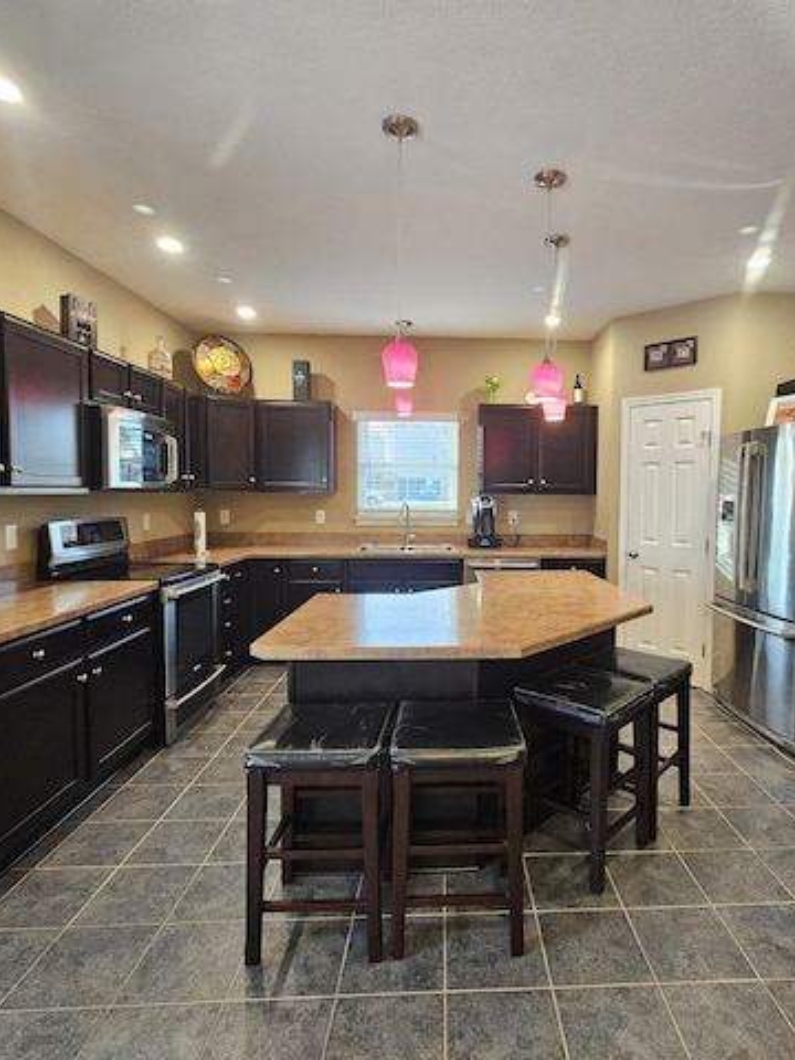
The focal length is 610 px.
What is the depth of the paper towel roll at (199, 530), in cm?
459.8
